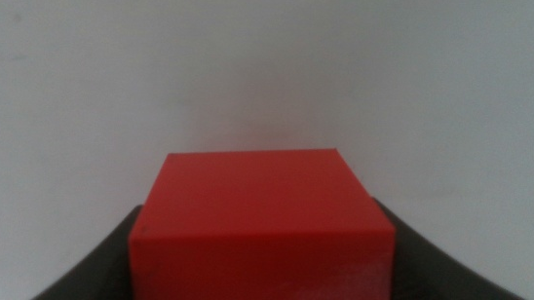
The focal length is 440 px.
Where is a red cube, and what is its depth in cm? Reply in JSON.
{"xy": [262, 226], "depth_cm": 8.8}
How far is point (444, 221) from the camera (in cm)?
16.0
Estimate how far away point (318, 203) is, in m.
0.100
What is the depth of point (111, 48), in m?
0.143
